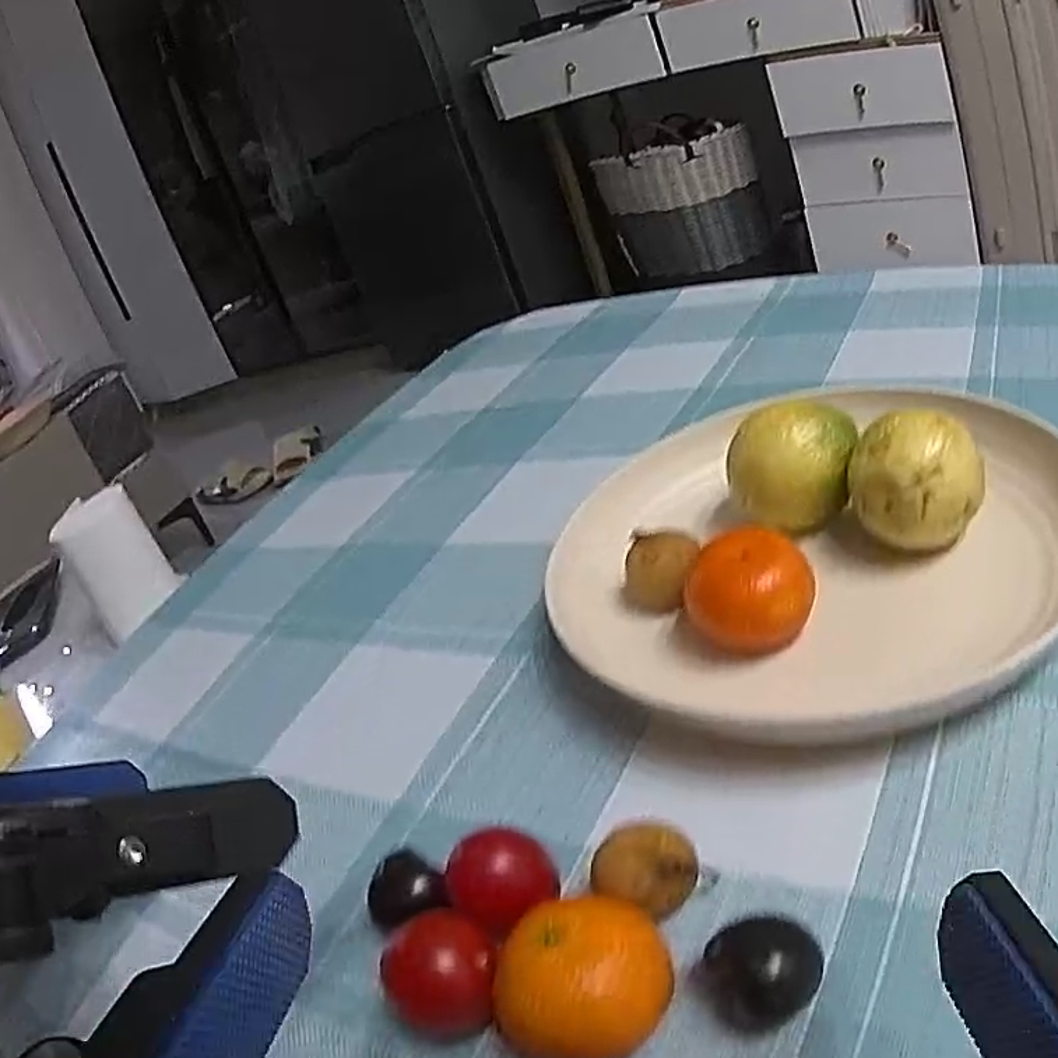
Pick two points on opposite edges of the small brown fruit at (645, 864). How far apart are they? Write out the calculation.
Physical size ≈ 2.8 cm
Endpoints: (598, 844), (697, 887)
Size in the image = √((697 - 598)² + (887 - 844)²) = 108 px
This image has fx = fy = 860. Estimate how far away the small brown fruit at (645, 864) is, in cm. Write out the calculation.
Depth = focal length × physical size / size in the image = 860 × 2.8 / 108 = 22.3 cm
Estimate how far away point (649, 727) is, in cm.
28.7
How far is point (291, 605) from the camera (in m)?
0.441
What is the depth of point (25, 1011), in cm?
25.1
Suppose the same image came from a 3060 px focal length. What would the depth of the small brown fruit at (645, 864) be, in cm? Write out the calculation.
Depth = focal length × physical size / size in the image = 3060 × 2.8 / 108 = 79.3 cm
